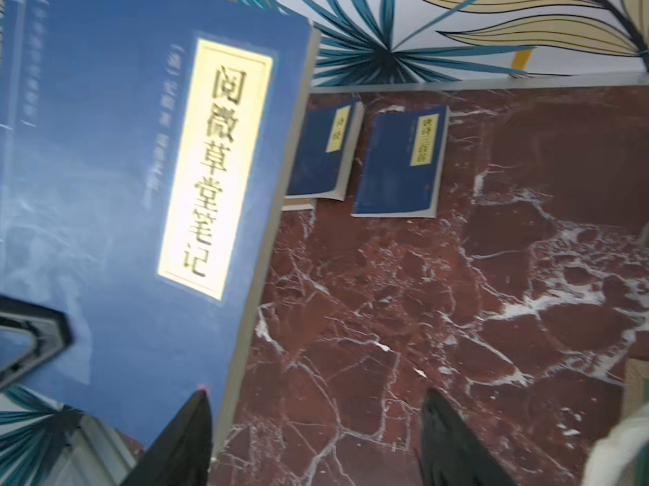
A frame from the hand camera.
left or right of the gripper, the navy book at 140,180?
left
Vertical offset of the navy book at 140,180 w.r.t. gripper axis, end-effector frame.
up 3.2 cm
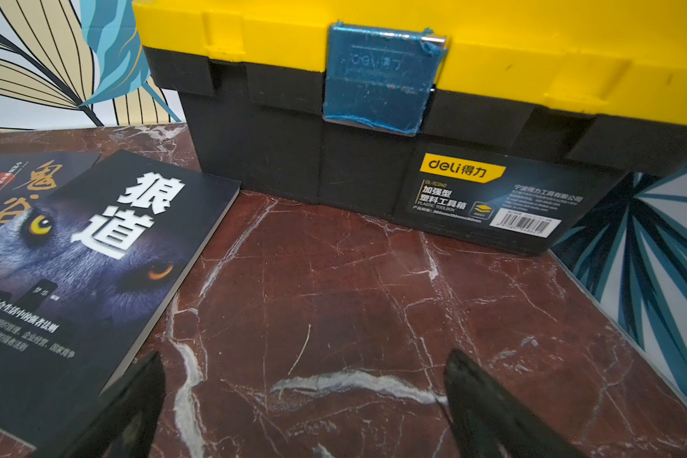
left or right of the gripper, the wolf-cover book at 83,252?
left
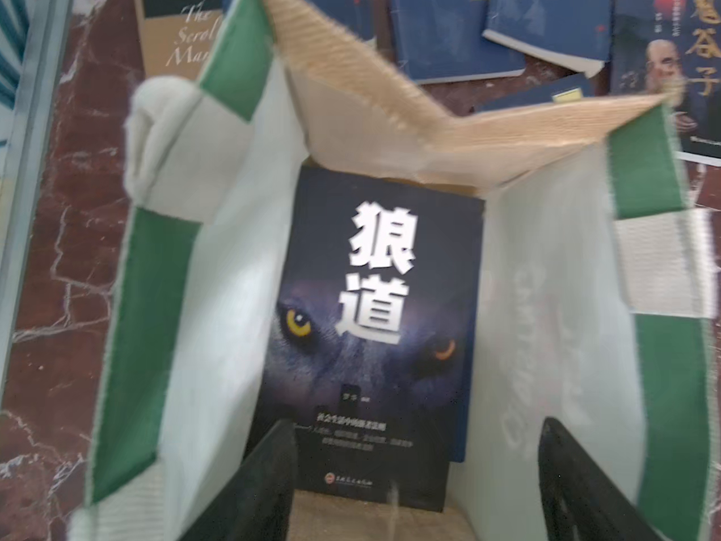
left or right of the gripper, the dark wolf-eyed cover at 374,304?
left
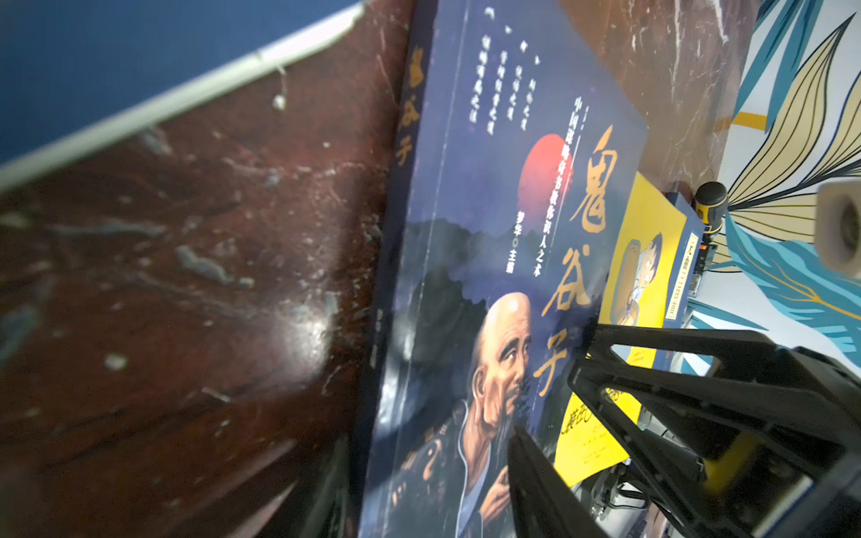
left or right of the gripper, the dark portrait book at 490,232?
right
